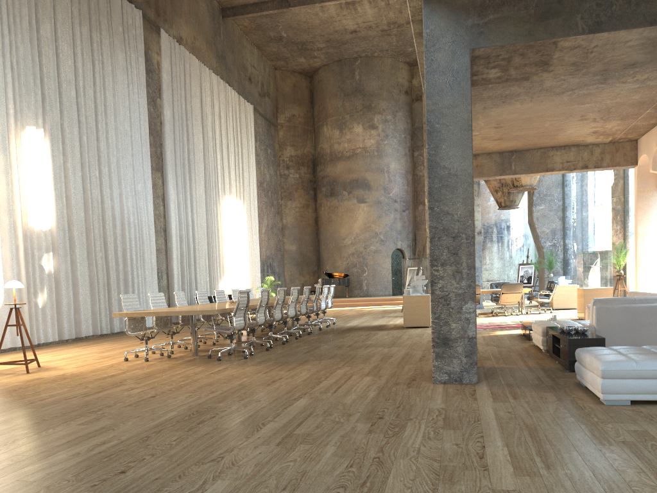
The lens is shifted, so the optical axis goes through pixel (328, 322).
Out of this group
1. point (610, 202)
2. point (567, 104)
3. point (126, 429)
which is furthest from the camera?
point (610, 202)

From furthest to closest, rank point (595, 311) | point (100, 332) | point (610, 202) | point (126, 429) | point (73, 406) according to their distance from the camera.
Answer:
point (610, 202) → point (100, 332) → point (595, 311) → point (73, 406) → point (126, 429)

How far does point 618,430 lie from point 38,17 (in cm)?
1311

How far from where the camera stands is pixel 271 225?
26337 millimetres

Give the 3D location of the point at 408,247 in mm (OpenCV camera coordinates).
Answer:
(3924, -3698, 27699)

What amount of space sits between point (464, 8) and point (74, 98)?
33.5 feet

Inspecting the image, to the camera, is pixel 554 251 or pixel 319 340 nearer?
pixel 319 340

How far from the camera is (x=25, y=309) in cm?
1099

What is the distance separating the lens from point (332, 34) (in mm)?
23859

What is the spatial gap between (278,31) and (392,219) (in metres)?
9.50

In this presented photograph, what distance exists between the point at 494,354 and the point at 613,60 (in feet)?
12.2

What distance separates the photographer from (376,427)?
13.6 feet

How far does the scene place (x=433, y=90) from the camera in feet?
18.2

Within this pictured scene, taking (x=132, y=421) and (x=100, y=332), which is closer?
(x=132, y=421)

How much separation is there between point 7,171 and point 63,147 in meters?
1.90

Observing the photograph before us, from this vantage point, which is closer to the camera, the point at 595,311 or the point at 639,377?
the point at 639,377

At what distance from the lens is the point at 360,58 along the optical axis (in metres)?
26.4

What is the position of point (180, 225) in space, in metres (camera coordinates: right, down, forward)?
(-4.54, -2.98, 17.32)

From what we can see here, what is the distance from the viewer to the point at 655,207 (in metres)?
12.1

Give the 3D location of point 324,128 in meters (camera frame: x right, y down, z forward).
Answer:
(-0.20, -9.50, 27.60)

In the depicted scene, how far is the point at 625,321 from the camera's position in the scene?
24.5 feet

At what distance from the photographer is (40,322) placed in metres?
11.4

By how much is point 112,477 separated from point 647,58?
21.0ft
